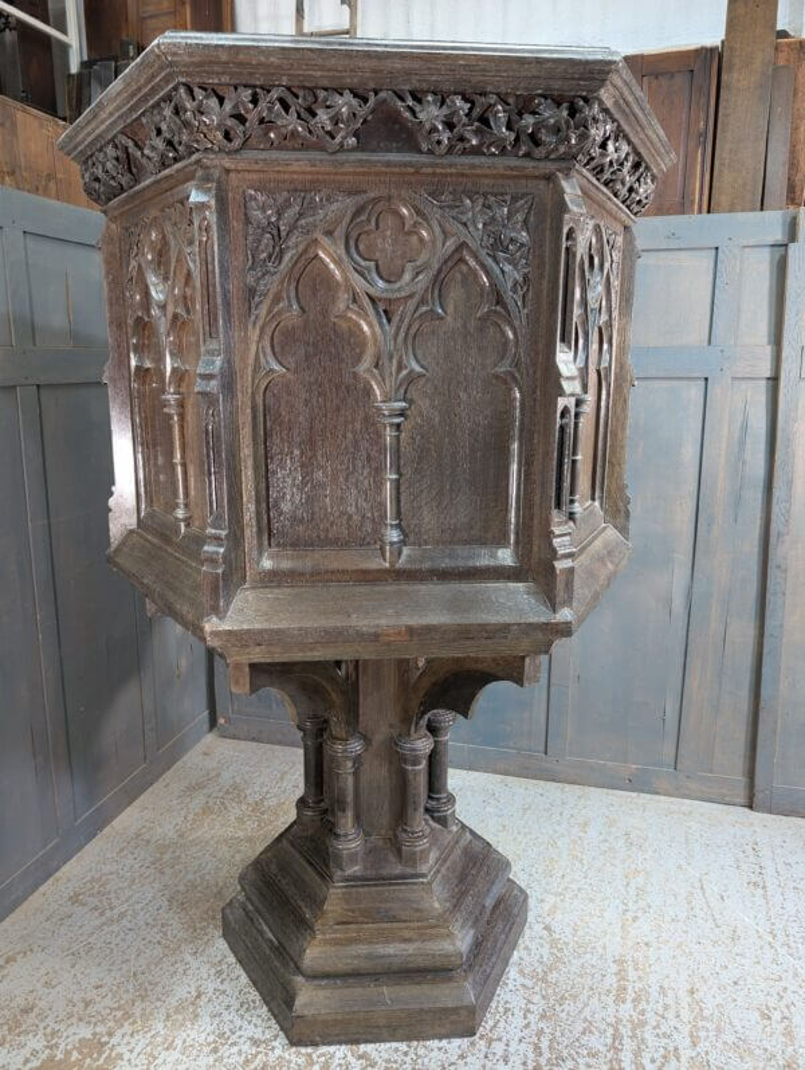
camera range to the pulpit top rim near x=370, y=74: 71.1 in
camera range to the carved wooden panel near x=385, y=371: 77.5 in
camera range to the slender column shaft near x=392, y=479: 79.2 in
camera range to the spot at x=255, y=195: 75.7 in
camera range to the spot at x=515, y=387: 79.1 in
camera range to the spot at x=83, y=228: 117.2 in
